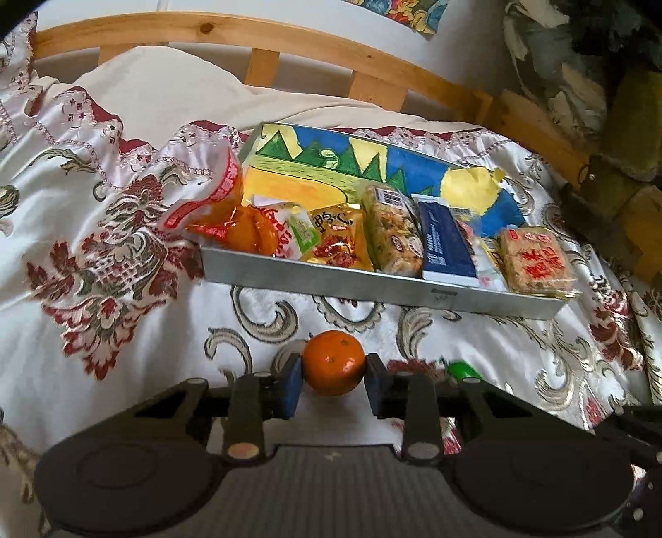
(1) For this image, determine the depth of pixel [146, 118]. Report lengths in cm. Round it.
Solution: 28 centimeters
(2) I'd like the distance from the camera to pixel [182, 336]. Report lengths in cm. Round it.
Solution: 17 centimeters
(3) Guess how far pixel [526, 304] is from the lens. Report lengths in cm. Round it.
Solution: 25 centimeters
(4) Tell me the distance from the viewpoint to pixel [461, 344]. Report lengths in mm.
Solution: 217 millimeters
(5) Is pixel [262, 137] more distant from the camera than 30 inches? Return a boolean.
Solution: False
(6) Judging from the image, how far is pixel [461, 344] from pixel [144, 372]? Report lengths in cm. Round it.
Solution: 21 centimeters
